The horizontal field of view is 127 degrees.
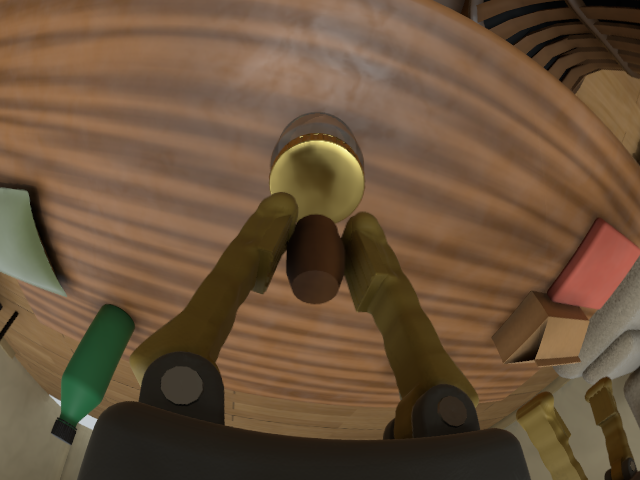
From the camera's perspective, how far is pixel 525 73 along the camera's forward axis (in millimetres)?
205

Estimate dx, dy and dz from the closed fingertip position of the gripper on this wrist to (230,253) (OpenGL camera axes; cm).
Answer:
(-2.8, -0.9, 4.5)

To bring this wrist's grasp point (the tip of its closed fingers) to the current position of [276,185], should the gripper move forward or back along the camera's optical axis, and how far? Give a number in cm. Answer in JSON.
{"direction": "forward", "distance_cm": 4.9}

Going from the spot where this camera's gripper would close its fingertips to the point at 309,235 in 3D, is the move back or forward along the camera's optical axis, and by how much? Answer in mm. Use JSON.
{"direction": "back", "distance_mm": 19}

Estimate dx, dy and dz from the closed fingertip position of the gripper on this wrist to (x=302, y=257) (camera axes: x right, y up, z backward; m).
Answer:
(-0.006, -0.012, 0.027)

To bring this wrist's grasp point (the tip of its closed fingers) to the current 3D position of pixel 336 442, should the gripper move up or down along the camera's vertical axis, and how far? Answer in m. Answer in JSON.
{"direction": "down", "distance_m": 0.039}

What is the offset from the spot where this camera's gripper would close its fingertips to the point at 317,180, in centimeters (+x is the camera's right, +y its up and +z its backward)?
(-0.1, 3.3, -4.7)

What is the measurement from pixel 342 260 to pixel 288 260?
0.022 m

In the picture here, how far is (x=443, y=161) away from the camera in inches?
10.44

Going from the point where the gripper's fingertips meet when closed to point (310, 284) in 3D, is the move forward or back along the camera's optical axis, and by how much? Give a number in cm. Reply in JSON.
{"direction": "back", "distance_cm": 2.8}

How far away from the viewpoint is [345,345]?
0.428m

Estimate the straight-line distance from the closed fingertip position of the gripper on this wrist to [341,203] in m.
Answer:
0.062

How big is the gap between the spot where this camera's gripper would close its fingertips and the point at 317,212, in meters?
0.062

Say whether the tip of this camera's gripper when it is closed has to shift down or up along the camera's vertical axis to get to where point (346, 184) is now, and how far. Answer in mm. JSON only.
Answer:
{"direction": "up", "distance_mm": 31}

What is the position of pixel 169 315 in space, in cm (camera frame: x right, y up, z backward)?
(-23.2, -11.7, -39.4)

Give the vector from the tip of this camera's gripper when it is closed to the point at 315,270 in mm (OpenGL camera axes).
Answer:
(-1, -16, 32)

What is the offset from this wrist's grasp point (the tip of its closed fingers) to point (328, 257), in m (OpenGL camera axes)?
(0.004, -0.012, 0.027)

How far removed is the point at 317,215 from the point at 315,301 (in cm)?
4.1

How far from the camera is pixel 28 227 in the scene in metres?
0.262

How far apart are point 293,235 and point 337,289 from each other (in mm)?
31
